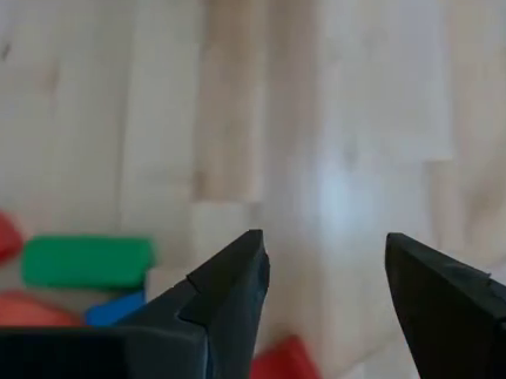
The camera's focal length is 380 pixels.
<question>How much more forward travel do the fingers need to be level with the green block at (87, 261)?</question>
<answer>3.1 in more.</answer>
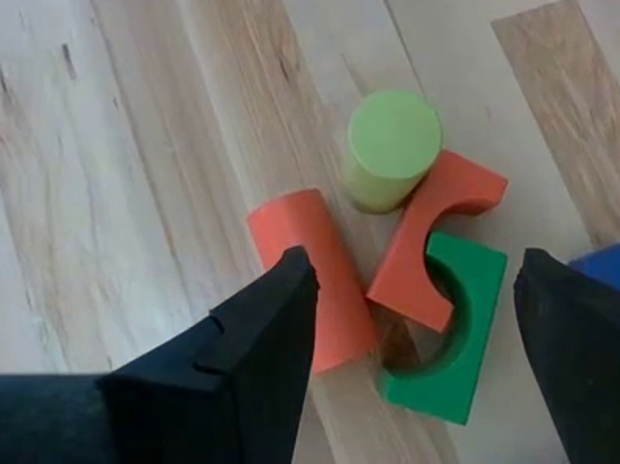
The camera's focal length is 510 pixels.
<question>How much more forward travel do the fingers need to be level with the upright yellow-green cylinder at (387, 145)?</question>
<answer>2.1 in more.</answer>
